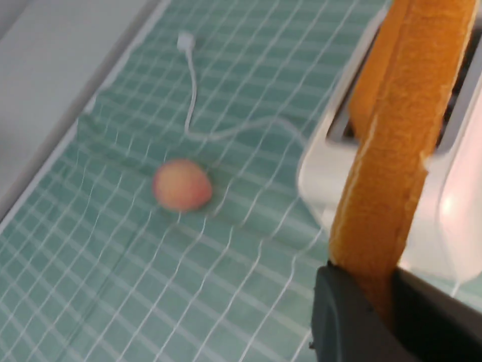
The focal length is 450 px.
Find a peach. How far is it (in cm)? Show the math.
Location: (182, 186)
Edges: (156, 198), (205, 173)
Size in the image = √((205 − 156)² + (198 − 173)²) = 55 px
Physical size ≈ 7.5 cm
Distance from the camera = focal length × physical size / size in the image = 450 × 7.5 / 55 = 61.4 cm
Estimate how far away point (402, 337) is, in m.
0.090
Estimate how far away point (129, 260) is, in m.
0.669
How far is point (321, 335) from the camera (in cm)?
10.4
